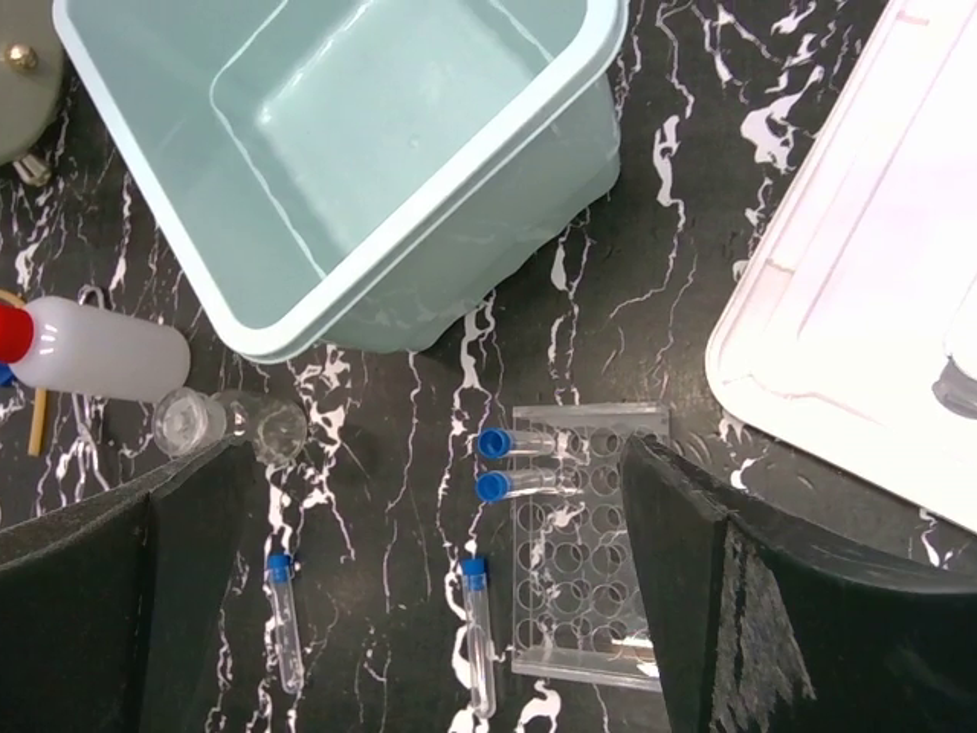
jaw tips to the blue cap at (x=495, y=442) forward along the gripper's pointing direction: 0.083 m
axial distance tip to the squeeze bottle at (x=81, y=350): 0.195 m
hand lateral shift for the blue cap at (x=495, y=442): 0.022 m to the right
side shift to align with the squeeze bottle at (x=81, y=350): 0.230 m to the left
